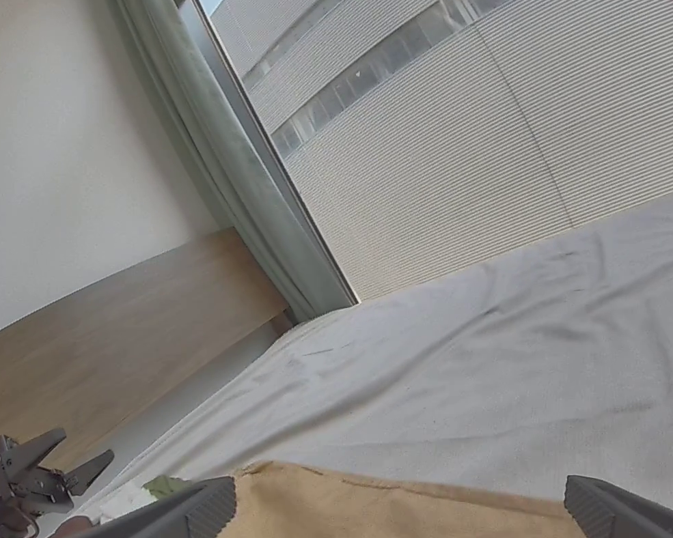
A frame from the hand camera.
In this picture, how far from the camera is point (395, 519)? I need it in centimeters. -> 23.4
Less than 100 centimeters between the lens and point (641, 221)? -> Yep.
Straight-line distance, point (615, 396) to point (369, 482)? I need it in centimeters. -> 24.0
